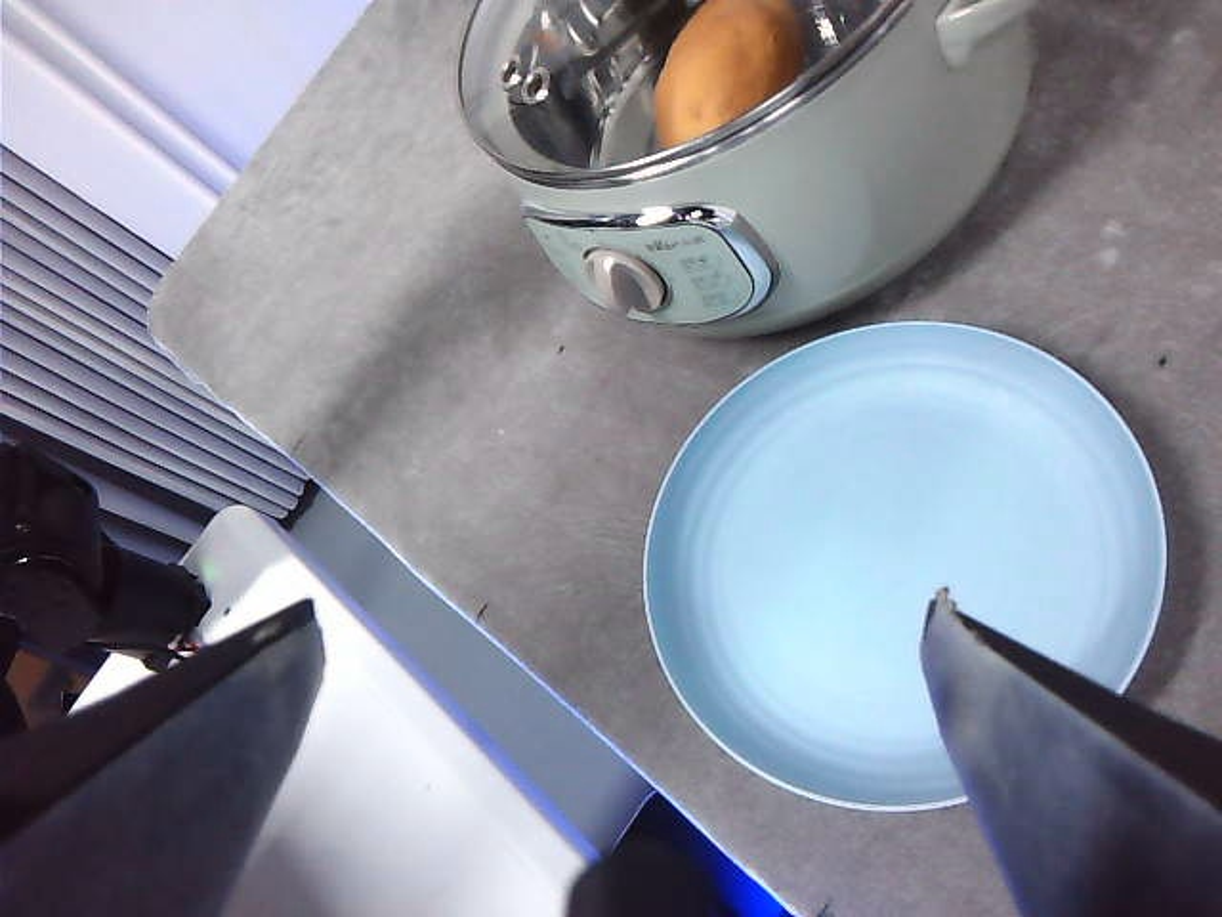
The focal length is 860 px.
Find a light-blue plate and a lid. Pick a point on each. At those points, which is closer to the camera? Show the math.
Light-blue plate: at (892, 463), depth ~ 37.2 cm
Lid: at (583, 90), depth ~ 42.1 cm
Depths: 37.2 < 42.1
Closer to the camera: light-blue plate
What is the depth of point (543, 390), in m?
0.501
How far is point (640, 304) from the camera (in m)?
0.386
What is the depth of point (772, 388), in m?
0.403
